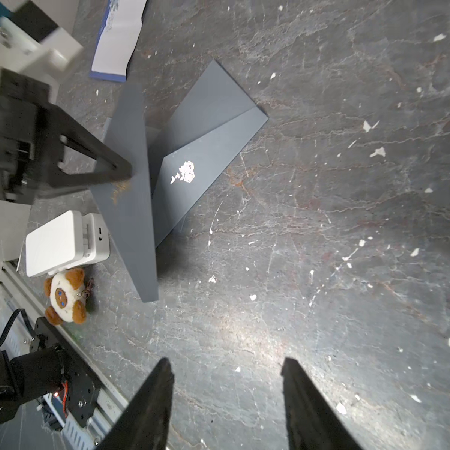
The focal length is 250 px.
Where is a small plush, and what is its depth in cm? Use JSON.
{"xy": [65, 289], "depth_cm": 37.1}
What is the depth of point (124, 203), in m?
0.263
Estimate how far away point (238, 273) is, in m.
0.270
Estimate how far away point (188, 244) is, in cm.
30.8
